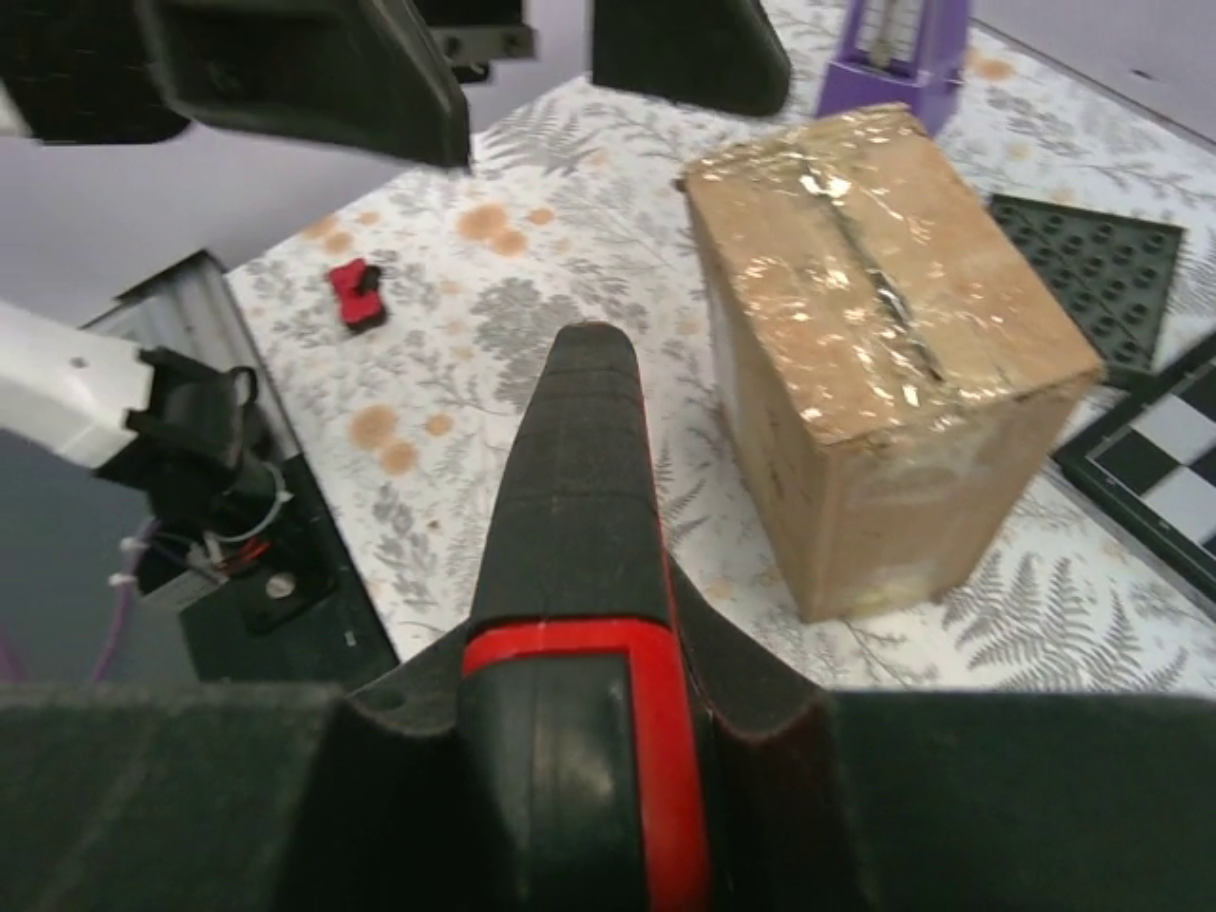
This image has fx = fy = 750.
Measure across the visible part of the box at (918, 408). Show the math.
Real size: about 24.5 cm
Opposite edges: (827, 119), (970, 572)
Size in pixels = sqrt((970 - 827)^2 + (572 - 119)^2) = 475 px
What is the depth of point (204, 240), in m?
0.71
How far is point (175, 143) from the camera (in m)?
0.64
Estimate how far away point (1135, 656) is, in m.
0.41
